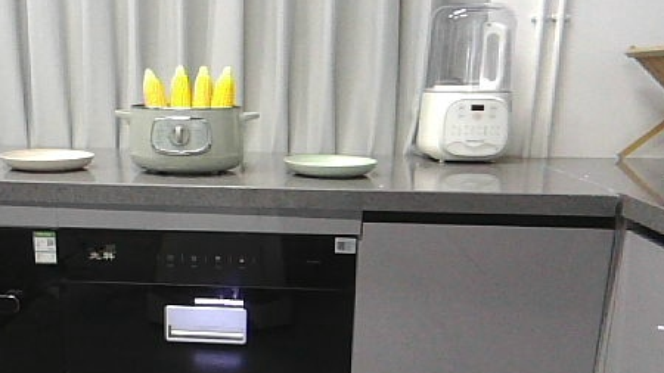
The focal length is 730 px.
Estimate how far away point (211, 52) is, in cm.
192.8
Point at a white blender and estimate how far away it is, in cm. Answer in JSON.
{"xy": [468, 83], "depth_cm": 177.1}
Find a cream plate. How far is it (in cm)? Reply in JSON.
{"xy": [45, 161], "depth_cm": 149.6}
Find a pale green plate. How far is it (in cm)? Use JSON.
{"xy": [332, 167], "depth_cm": 147.2}
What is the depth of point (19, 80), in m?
1.993
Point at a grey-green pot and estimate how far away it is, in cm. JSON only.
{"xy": [186, 143], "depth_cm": 145.2}
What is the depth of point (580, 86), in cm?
188.3
